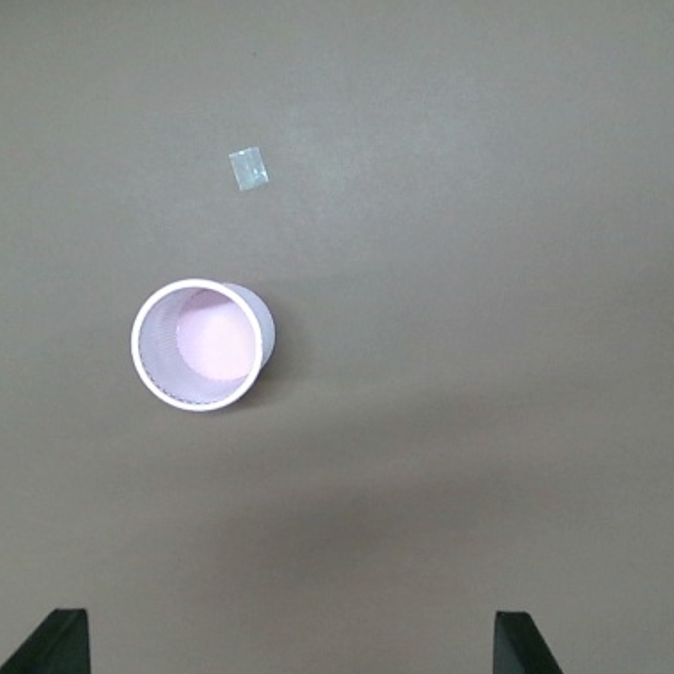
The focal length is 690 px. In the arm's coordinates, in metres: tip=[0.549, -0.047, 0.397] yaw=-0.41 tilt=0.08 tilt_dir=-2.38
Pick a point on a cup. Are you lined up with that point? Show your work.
Cup: pixel (203, 334)
Where the gripper would land: (339, 365)
Error right in the picture ≈ -0.109 m
Error up in the picture ≈ 0.028 m
Picture right, in the arm's axes = (cos(yaw), sin(yaw)) = (cos(-0.41), sin(-0.41)) = (0.917, -0.399)
Picture up, in the arm's axes = (-sin(yaw), cos(yaw)) = (0.399, 0.917)
Move = error right * picture right + error up * picture up = -0.109 * (0.917, -0.399) + 0.028 * (0.399, 0.917) = (-0.089, 0.069) m
Target = tip + move = (0.549, -0.047) + (-0.089, 0.069) = (0.460, 0.022) m
Distance to move = sqrt((-0.089)^2 + 0.069^2) = 0.113 m
Lined up (within 0.02 m)? 0.113 >= 0.02, so no
